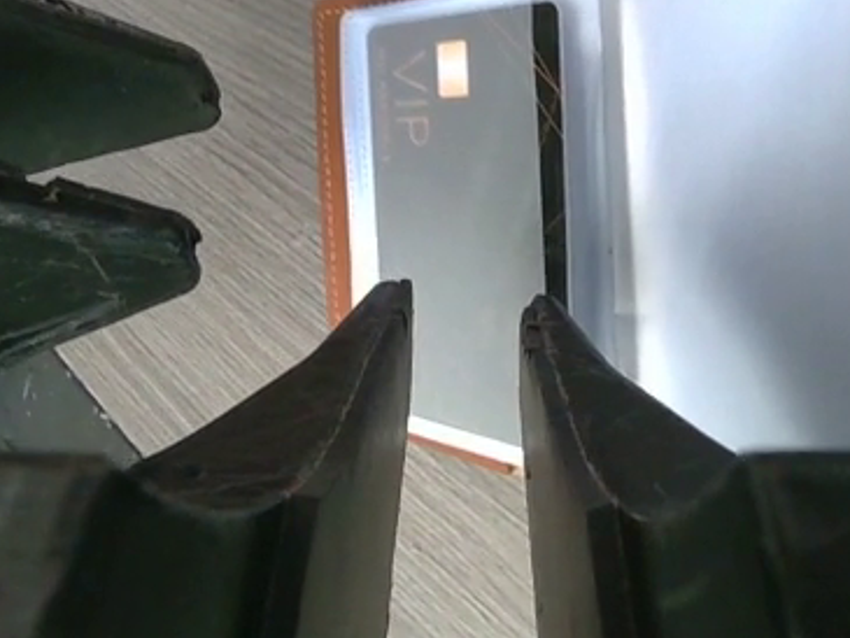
Q1. Quick question, how long is the grey credit card? No need to be exact. Answer in a sentence.
A1. Based on the photo, the length of the grey credit card is estimated at 8 cm.

Q2. How far into the scene is the grey credit card, counting from the camera? No need to be exact. Answer in a sentence.
A2. The estimated depth of the grey credit card from the camera is 18 cm.

